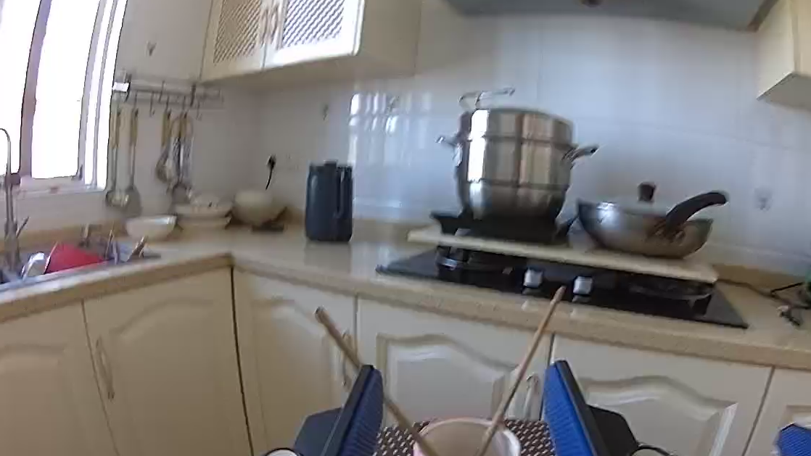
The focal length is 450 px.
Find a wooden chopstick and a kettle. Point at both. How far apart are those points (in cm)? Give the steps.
Wooden chopstick: at (499, 417), depth ≈ 35.5 cm
Kettle: at (330, 181), depth ≈ 120.4 cm
Difference across the image ≈ 53.4 cm
Depth difference = 120.4 - 35.5 = 84.9 cm
Total distance = √(difference across the image² + depth difference²) = √(53.4² + 84.9²) = 100.3 cm
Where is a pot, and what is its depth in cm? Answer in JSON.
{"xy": [624, 227], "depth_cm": 84.7}
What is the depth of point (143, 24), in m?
1.081
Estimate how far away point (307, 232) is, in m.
1.240
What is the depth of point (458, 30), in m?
1.311
